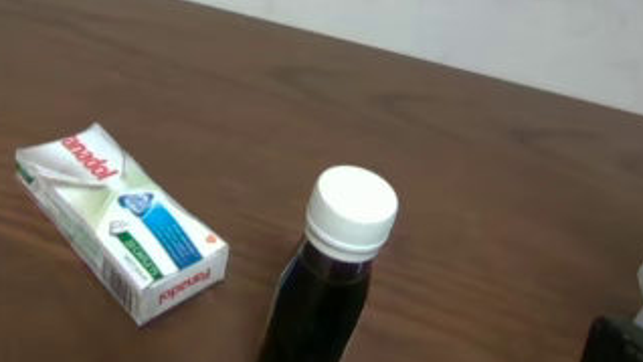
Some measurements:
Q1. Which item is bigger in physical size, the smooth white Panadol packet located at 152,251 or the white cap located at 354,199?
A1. smooth white Panadol packet

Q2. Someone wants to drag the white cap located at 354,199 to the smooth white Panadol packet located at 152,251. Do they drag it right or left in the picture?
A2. left

